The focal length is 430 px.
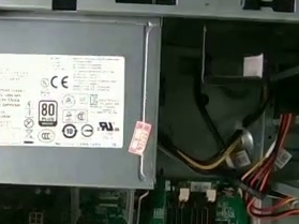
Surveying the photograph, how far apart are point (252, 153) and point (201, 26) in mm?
175

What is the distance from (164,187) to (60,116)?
0.541 ft

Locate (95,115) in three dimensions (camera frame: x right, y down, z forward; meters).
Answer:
(-0.026, 0.002, 0.198)

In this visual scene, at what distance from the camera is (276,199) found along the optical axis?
0.347m

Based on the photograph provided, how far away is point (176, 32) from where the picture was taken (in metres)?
0.236

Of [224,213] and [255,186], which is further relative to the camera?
[224,213]

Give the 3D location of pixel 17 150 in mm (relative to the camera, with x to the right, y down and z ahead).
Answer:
(-62, 18, 194)

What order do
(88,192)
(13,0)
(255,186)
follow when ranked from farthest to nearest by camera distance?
(88,192) → (255,186) → (13,0)

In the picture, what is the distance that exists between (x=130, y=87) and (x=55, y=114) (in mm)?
37

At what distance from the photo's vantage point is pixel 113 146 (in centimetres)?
19.8

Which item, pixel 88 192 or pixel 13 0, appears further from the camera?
pixel 88 192

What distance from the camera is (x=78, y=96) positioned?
0.198 metres

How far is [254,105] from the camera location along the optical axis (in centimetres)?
36.2

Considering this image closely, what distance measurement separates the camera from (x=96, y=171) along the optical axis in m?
0.197

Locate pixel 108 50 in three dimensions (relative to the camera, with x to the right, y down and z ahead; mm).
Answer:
(-19, -28, 200)

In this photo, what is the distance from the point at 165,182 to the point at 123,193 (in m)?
0.035

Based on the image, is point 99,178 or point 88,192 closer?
point 99,178

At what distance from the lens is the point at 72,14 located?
19.5cm

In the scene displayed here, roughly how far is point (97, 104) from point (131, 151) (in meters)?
0.027

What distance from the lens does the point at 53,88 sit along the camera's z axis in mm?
197

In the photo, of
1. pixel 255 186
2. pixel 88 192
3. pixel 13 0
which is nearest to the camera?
pixel 13 0

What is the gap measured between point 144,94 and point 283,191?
0.527ft

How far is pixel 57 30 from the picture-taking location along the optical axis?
0.198m
